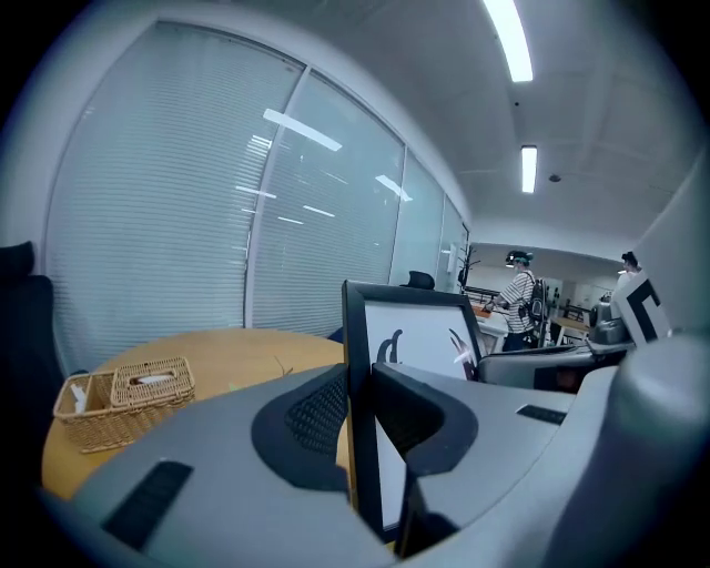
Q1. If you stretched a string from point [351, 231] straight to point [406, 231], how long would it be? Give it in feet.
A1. Approx. 2.3 ft

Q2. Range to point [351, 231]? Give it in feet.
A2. Approx. 3.5 ft

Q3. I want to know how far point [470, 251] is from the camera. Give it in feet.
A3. Approx. 8.4 ft

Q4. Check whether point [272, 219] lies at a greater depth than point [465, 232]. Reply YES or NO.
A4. NO

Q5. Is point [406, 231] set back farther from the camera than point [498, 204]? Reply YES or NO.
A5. NO

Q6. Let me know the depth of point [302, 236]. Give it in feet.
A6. Approx. 2.8 ft

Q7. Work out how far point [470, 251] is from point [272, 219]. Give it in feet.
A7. Approx. 9.9 ft

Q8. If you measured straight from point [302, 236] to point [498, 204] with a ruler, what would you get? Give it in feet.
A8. Approx. 15.2 ft

